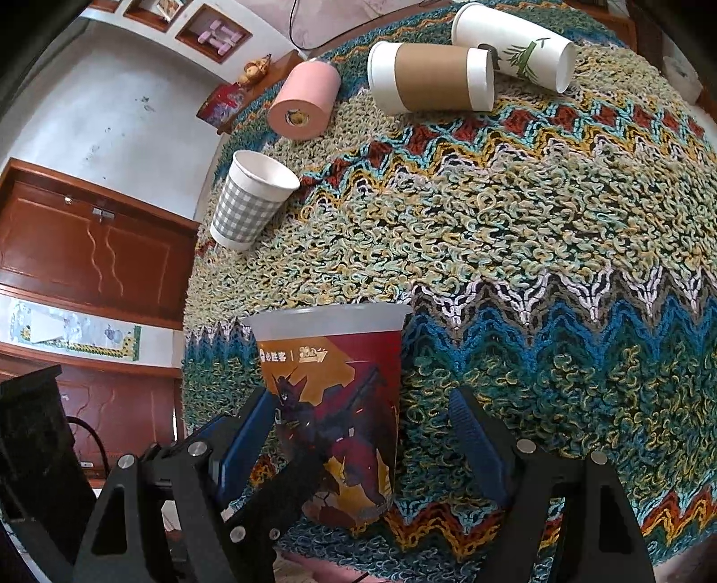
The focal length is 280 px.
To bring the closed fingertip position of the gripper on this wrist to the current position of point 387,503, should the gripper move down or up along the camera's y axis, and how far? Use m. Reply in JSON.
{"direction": "down", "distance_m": 0.062}

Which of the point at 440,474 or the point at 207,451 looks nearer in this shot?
the point at 207,451

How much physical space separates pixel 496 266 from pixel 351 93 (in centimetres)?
26.5

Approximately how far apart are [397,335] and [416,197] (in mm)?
106

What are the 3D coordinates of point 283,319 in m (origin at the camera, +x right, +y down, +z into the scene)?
(-0.032, 0.001, 0.109)

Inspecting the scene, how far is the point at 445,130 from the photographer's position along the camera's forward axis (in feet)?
0.543

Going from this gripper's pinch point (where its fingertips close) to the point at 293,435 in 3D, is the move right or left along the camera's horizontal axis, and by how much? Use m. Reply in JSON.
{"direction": "left", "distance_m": 0.033}

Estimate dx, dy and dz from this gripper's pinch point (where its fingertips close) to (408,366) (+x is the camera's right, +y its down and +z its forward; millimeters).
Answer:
(26, -7, 34)

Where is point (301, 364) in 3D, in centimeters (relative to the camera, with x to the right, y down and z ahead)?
(-2.5, 1.9, 10.9)

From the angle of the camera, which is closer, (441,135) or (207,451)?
(207,451)

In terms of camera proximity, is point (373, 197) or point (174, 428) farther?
point (174, 428)

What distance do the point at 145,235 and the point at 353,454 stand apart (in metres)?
2.322

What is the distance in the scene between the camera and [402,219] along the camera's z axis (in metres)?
0.179

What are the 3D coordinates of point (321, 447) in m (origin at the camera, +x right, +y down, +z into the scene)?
(-0.018, 0.057, 0.110)

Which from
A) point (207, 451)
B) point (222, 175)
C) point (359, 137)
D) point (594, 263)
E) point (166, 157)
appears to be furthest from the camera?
point (166, 157)

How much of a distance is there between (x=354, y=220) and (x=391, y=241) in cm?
4.2

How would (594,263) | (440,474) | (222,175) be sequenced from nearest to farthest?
1. (594,263)
2. (440,474)
3. (222,175)

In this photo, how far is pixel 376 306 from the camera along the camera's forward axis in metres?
0.113

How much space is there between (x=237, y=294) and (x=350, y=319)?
20.7 centimetres

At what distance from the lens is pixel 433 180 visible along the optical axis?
171mm

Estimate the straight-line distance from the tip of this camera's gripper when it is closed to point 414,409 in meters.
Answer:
0.043

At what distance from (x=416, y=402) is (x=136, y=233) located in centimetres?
231.6

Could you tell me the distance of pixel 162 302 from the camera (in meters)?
1.722

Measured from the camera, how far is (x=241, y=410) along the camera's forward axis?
92 mm

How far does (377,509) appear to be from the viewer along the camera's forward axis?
0.117m

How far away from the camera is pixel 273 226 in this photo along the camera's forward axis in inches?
10.26

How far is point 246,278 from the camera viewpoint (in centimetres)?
27.0
